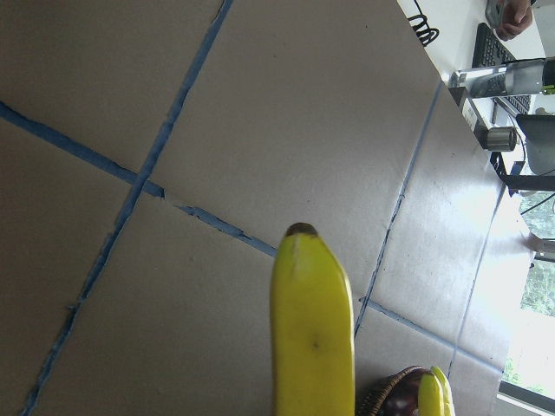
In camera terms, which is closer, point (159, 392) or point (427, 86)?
point (159, 392)

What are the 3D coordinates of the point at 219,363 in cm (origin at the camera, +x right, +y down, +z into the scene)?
(-6.0, 15.9, 41.9)

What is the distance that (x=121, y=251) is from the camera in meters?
0.334

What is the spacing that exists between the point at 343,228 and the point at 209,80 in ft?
0.885

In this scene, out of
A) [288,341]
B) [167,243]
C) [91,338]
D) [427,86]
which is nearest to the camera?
[288,341]

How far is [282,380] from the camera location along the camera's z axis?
0.390 feet

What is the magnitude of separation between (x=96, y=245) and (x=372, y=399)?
1.529 ft

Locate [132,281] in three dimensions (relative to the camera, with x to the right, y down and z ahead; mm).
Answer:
(-124, 60, 343)

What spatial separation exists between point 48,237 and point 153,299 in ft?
0.345

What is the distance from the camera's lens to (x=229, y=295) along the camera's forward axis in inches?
16.47

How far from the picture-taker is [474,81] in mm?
891

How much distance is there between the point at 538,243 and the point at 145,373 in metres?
1.235

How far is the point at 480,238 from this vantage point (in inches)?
35.53

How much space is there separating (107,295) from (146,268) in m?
0.038

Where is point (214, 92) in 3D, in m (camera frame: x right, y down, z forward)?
(-0.060, -0.111, 0.379)

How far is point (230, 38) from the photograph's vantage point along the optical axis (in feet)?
1.263

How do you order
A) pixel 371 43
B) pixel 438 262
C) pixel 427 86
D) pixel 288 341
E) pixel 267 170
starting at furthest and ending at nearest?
pixel 438 262
pixel 427 86
pixel 371 43
pixel 267 170
pixel 288 341

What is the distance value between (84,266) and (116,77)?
150 mm

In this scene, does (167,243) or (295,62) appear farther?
(295,62)

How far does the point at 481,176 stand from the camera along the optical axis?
86.2cm

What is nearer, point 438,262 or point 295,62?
point 295,62

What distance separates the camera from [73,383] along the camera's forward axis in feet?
1.042

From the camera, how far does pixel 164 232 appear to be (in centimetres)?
35.9
